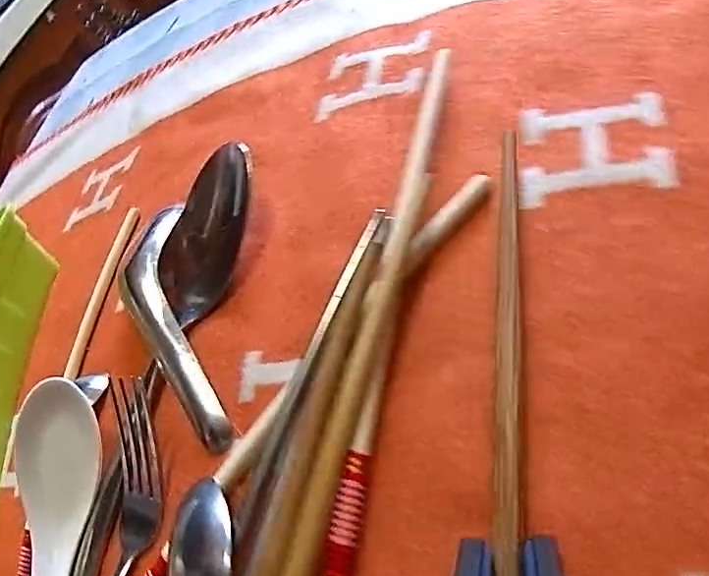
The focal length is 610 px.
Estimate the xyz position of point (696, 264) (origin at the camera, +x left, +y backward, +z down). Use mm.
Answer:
(-85, -135, -8)

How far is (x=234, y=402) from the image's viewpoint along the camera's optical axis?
185mm

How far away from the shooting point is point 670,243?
0.142 meters

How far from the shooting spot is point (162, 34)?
44.5cm

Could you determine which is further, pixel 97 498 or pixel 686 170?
pixel 97 498

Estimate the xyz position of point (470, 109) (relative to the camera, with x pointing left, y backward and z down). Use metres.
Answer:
(-0.038, -0.205, -0.064)

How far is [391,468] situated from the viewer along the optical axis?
5.77 inches

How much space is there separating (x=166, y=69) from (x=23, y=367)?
0.212 meters

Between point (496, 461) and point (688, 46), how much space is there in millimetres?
161

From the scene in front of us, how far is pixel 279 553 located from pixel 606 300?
0.103 m

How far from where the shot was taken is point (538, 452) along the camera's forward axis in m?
0.130

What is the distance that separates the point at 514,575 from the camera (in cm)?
10.9

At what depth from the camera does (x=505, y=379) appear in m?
0.138

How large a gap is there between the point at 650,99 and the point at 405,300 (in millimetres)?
103

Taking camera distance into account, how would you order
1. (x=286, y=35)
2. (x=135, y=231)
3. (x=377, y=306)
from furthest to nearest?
(x=286, y=35)
(x=135, y=231)
(x=377, y=306)

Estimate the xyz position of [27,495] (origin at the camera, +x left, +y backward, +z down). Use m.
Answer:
(0.129, -0.194, 0.069)

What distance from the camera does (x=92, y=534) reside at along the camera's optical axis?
0.611 ft

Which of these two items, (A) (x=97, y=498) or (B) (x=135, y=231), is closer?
(A) (x=97, y=498)

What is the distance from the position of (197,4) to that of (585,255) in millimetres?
422

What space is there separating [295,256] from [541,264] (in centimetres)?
8.6

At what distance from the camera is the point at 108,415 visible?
0.217 metres

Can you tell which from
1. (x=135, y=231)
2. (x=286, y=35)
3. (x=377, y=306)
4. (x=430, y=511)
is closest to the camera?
(x=430, y=511)

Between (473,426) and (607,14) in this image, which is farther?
(607,14)
